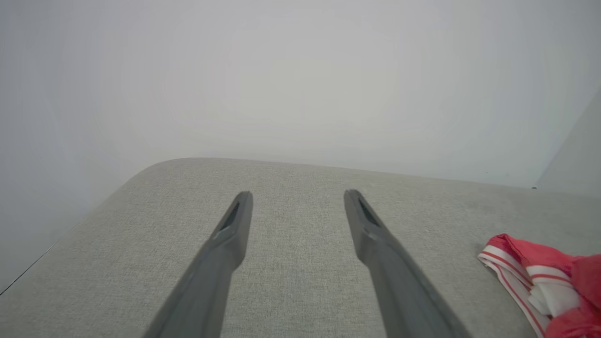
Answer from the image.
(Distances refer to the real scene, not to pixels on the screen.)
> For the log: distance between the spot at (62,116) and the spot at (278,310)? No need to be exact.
71cm.
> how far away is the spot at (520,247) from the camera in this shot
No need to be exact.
23cm.
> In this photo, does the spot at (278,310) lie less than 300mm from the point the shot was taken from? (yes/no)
Yes.
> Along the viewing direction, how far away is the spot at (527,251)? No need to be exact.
22cm.
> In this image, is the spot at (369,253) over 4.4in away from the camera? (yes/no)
No.
